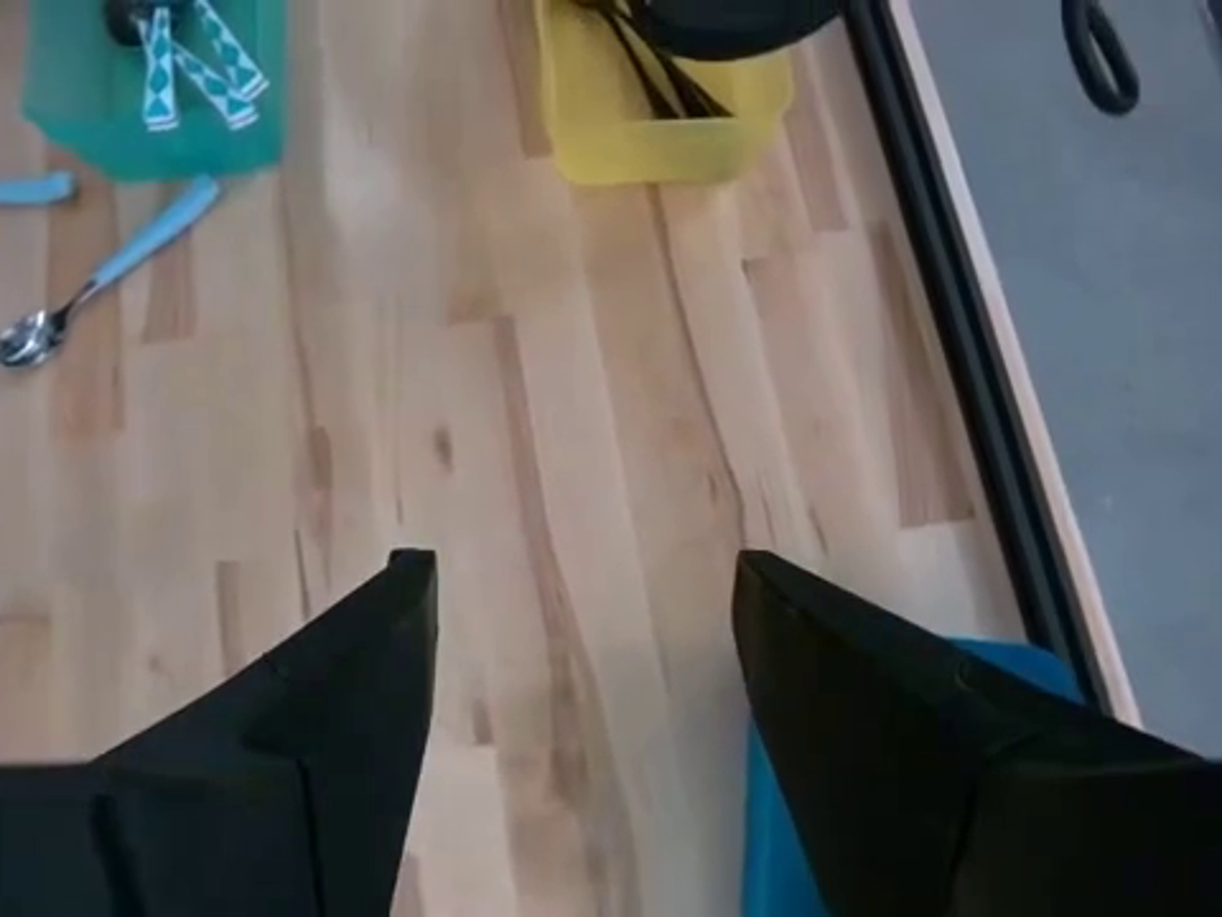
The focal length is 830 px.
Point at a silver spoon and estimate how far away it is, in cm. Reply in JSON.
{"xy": [26, 345], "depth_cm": 45.3}
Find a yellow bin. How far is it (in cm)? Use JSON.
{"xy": [619, 149], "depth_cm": 44.9}
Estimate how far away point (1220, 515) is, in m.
1.24
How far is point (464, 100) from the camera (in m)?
0.50
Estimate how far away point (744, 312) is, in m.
0.46
